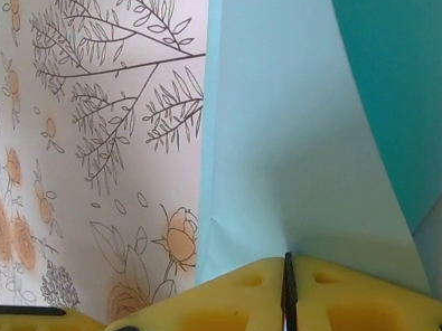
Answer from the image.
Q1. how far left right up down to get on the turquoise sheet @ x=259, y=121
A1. 6 millimetres left, then 30 millimetres up.

